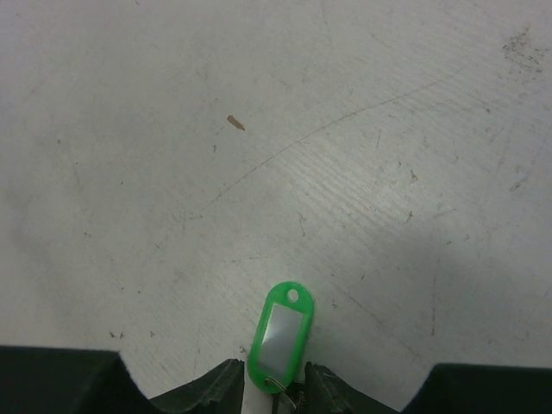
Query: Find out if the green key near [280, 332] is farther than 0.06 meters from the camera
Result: Yep
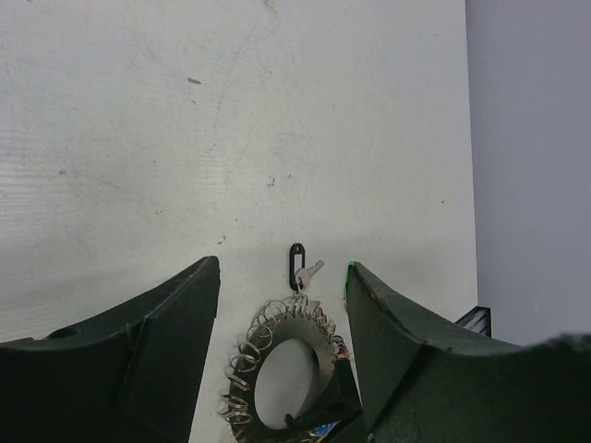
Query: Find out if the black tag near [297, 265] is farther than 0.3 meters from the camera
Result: Yep
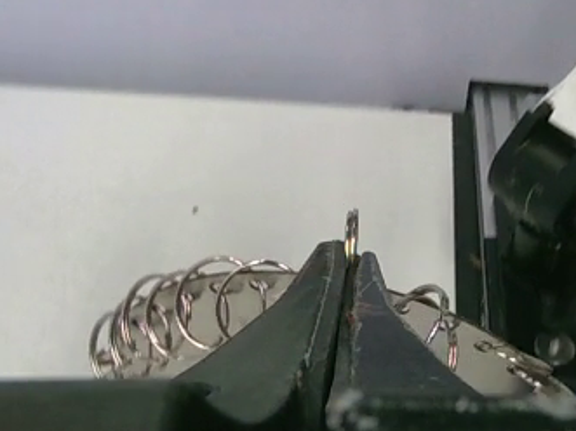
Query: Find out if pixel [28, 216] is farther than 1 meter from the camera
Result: Nope
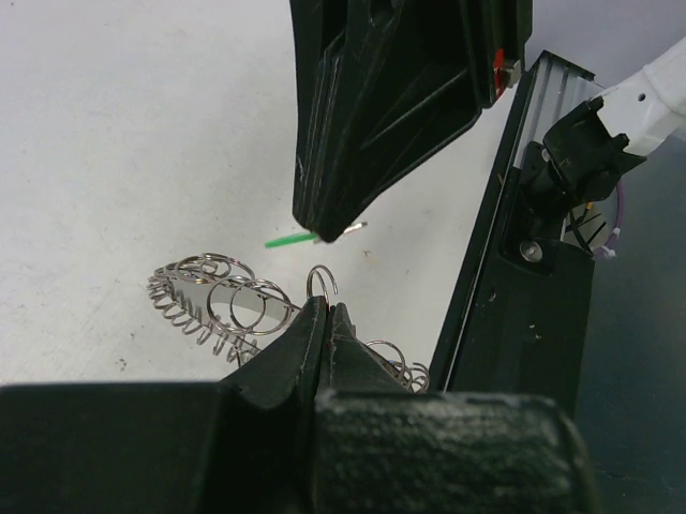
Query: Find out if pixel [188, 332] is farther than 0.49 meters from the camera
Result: Nope
